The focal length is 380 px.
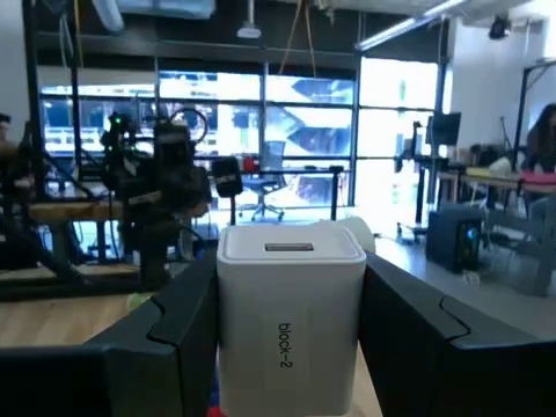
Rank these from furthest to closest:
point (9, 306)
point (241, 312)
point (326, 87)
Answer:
point (326, 87)
point (9, 306)
point (241, 312)

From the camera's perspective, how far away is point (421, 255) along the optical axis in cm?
366.6

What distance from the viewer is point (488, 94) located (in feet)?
14.675

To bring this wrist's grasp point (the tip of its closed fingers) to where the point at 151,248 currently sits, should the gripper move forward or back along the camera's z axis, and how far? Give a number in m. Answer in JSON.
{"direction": "forward", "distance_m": 0.600}

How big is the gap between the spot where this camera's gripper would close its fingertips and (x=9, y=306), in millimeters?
724

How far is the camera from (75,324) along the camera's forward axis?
0.584m

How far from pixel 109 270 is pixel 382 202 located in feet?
14.126

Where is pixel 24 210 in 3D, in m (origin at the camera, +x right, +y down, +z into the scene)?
(-1.090, 0.008, 1.558)

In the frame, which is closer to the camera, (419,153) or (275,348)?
(275,348)

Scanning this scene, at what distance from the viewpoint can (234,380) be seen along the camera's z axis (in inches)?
3.69

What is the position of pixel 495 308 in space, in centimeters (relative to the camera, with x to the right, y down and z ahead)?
(145.6, 67.3, 261.8)

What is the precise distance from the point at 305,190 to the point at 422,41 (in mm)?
2294

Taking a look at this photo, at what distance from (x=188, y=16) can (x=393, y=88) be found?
2503 mm

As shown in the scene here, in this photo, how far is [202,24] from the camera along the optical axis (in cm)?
406.1

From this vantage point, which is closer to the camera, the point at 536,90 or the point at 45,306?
the point at 45,306

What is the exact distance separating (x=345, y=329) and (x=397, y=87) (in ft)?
16.287

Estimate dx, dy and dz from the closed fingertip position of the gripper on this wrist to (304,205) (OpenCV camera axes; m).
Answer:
(0.293, -0.054, 4.356)

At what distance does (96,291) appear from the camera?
0.696 m

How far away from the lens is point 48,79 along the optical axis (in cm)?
342.3

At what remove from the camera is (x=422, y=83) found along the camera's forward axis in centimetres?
466.7

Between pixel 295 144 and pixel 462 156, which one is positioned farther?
pixel 295 144

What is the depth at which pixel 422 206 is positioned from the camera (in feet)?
12.891

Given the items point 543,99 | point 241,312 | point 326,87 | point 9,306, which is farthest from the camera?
point 326,87

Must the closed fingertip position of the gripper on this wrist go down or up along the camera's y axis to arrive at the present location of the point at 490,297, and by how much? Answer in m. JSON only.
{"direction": "down", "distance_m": 0.621}

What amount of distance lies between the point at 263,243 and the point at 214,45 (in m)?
4.436

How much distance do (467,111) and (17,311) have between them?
4862mm

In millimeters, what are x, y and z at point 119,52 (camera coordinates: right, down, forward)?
(-1682, -1657, 3897)
